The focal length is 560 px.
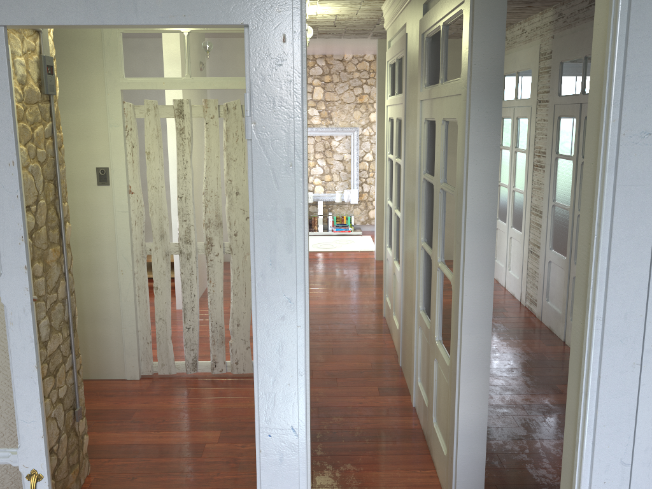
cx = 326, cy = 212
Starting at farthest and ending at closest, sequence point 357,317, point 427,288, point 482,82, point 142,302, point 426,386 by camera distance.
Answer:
point 357,317
point 142,302
point 427,288
point 426,386
point 482,82

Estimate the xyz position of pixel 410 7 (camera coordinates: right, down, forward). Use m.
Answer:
(0.59, -1.45, 3.96)

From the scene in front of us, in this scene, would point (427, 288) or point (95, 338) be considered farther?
point (95, 338)

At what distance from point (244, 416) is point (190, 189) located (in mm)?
1642

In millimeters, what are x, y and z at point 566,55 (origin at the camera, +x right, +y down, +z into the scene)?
(2097, -1374, 4905)

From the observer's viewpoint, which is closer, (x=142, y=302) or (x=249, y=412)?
(x=249, y=412)

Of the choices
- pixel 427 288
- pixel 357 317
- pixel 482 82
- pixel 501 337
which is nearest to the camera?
pixel 482 82

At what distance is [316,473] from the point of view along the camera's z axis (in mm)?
3186

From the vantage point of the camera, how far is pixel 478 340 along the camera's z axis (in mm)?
2596

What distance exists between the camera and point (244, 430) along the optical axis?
362 centimetres

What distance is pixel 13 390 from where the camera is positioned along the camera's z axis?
136 centimetres

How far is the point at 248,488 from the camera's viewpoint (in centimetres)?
306

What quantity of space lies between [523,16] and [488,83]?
3867 millimetres

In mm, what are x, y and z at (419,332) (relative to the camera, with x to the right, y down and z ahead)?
(620, 786, 3723)

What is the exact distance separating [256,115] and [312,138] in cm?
844

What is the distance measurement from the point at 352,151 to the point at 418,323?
6134 millimetres

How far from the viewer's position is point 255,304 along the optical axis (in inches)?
52.4

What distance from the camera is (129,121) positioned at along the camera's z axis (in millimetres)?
4047

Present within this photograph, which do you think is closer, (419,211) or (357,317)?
(419,211)

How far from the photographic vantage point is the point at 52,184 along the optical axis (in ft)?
9.11

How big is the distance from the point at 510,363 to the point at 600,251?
3.58 metres

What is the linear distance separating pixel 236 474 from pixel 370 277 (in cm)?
405

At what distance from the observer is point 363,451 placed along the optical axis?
3394 millimetres
